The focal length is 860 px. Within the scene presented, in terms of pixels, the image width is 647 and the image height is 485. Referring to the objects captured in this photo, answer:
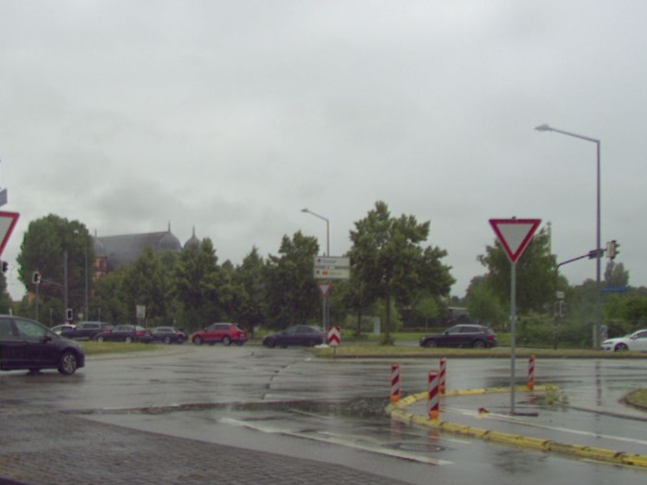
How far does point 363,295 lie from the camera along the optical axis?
2619 inches

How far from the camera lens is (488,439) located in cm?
1152

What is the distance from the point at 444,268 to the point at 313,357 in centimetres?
2567

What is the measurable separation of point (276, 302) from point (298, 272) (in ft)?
9.83

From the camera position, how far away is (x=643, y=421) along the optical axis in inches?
585

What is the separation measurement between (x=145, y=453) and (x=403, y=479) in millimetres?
8330

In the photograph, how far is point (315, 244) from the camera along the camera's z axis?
241 ft

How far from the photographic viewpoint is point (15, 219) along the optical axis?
12.2 m

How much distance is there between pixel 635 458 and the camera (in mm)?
9684

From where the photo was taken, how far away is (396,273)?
6257 centimetres

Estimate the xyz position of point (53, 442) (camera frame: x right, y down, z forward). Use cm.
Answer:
(-292, 211, 899)

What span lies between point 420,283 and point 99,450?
57244 millimetres

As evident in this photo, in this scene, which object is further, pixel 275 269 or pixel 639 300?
pixel 275 269

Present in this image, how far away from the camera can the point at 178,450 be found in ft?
27.7

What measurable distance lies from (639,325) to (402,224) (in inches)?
681

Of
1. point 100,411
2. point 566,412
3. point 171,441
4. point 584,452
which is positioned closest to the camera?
point 171,441

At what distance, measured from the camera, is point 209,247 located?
260ft

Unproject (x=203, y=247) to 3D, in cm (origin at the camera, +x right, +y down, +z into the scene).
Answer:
(-1095, 32, 7910)

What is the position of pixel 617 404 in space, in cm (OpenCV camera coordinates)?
(535, 296, 1742)

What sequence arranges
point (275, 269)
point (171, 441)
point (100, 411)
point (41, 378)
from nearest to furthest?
1. point (171, 441)
2. point (100, 411)
3. point (41, 378)
4. point (275, 269)

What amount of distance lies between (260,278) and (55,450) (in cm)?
6257

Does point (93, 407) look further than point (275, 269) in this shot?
No

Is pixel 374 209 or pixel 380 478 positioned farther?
pixel 374 209
